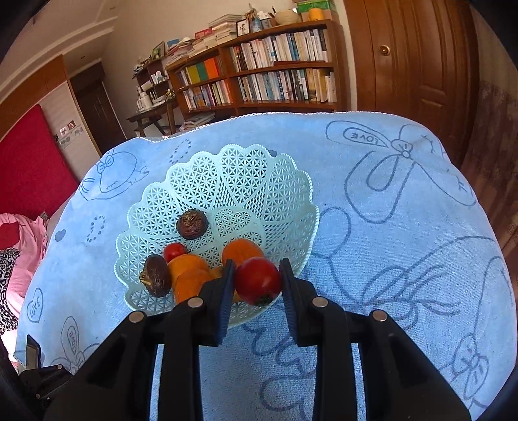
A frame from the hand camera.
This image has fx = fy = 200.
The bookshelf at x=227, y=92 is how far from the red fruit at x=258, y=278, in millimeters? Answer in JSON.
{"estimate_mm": 1683}
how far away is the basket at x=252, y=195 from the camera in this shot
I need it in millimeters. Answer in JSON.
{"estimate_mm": 244}
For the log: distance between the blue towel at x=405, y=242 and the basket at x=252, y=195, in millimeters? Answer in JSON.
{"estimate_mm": 187}
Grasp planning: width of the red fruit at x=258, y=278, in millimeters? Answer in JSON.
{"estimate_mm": 27}
